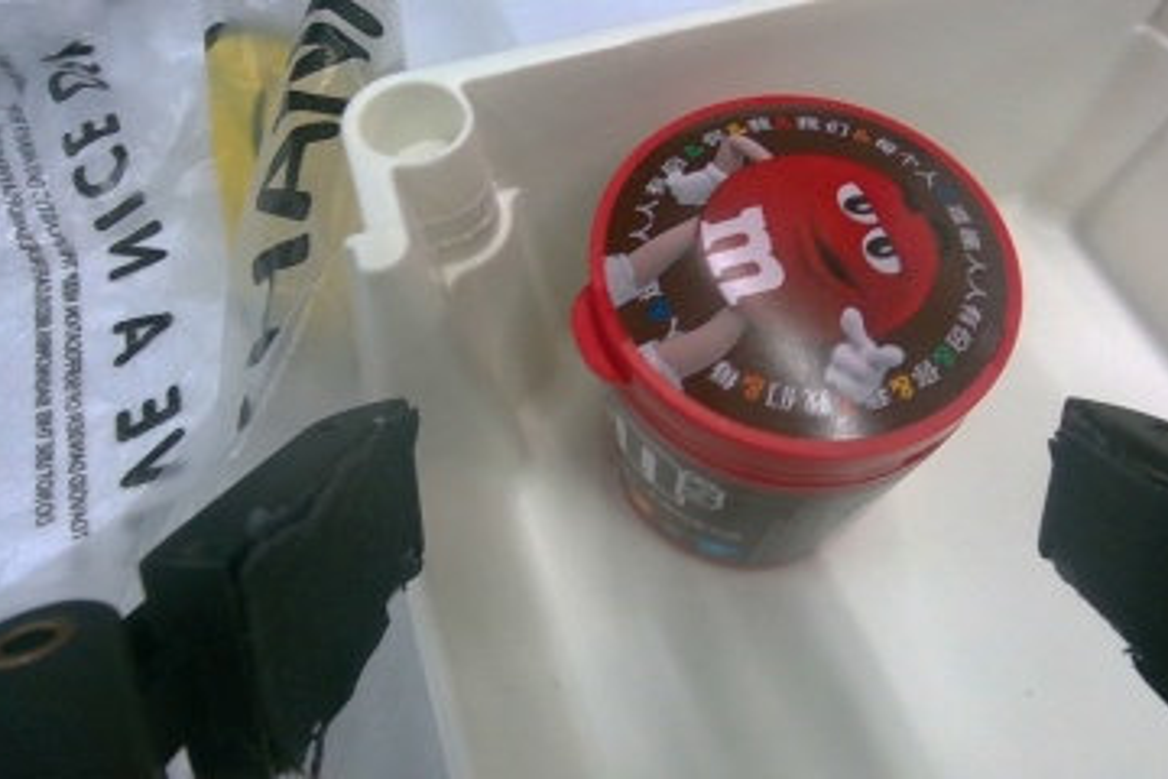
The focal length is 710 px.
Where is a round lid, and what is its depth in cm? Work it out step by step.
Pixel: (799, 306)
Endpoints: (591, 238), (1009, 343)
Span in pixels = √((1009 - 591)² + (343 - 238)²) = 431 px
Physical span ≈ 6.1 cm
Distance from the camera = focal length × physical span / span in pixels = 710 × 6.1 / 431 = 10.0 cm
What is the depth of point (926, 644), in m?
0.15
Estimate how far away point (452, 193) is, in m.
0.11
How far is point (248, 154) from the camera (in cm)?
18.0
